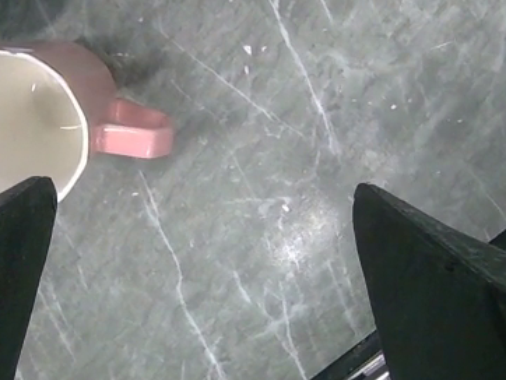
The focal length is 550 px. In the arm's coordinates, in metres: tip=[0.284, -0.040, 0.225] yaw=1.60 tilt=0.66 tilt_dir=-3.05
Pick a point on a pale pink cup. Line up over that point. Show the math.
Pale pink cup: at (7, 113)
Going straight down, the gripper lands at: (231, 85)
Offset right in the image ~ -0.136 m
Offset up in the image ~ -0.014 m
Image right, in the arm's axes = (cos(yaw), sin(yaw)) = (cos(1.60), sin(1.60)) = (-0.029, 1.000)
Image up, in the arm's axes = (-sin(yaw), cos(yaw)) = (-1.000, -0.029)
Move = offset right * image right + offset up * image up = -0.136 * (-0.029, 1.000) + (-0.014) * (-1.000, -0.029) = (0.018, -0.136) m
Goal = tip + move = (0.284, -0.040) + (0.018, -0.136) = (0.302, -0.176) m
Length of the move = sqrt(0.018**2 + (-0.136)**2) = 0.137 m
Lined up already (within 0.02 m)? 0.137 >= 0.02, so no
